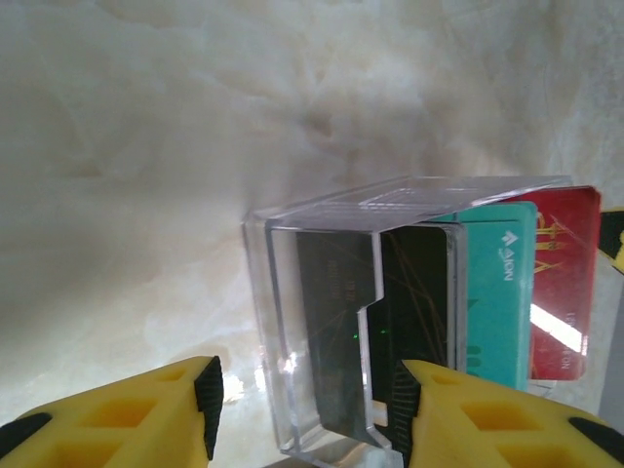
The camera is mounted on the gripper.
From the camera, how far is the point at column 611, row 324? The camera is 48.9cm from the point at column 611, row 324.
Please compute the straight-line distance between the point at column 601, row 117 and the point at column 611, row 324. Roughly 28.8cm.
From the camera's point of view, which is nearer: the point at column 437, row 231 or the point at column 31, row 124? The point at column 31, row 124.
